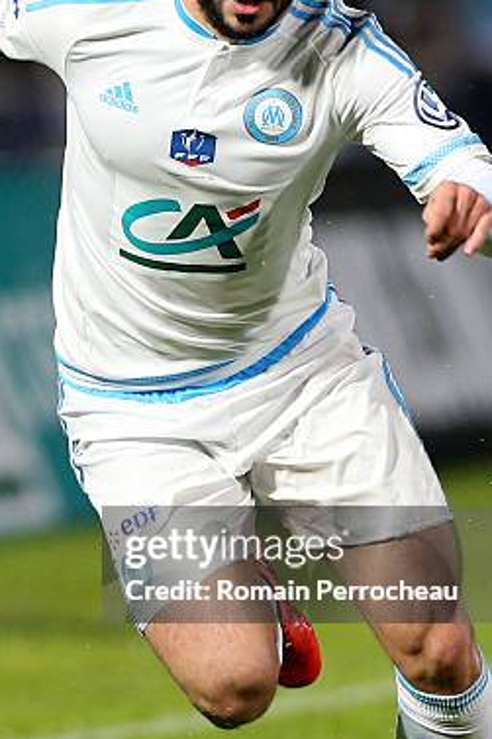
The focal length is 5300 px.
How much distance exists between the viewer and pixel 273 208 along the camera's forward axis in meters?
10.8

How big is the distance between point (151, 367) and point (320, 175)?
0.61 m

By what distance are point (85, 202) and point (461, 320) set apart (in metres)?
14.8

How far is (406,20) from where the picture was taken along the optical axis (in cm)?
3062

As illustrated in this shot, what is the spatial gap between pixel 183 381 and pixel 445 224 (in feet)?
5.71

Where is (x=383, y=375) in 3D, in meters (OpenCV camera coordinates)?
(0.29, 0.01, 11.25)

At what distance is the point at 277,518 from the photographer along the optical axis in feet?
36.9

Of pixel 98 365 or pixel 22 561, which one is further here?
pixel 22 561

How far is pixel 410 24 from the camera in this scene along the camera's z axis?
101 feet

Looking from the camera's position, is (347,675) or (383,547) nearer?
(383,547)

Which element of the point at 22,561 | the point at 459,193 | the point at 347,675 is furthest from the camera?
the point at 22,561

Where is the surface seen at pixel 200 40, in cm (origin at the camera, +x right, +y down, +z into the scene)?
(-9, -66, 1069)

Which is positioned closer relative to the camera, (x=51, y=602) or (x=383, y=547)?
(x=383, y=547)

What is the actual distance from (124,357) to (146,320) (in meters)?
0.13

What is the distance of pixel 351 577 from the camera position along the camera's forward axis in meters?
10.8

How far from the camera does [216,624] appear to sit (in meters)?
10.6

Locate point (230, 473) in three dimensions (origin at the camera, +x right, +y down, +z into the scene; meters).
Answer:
(-0.03, 0.22, 11.04)

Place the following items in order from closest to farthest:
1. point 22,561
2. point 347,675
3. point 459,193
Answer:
point 459,193, point 347,675, point 22,561

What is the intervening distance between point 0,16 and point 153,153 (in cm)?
64

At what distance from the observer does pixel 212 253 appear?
35.7ft

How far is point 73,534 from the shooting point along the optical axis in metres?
22.9

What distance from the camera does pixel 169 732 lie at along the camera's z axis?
51.9 feet

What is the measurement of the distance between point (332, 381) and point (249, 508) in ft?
1.04
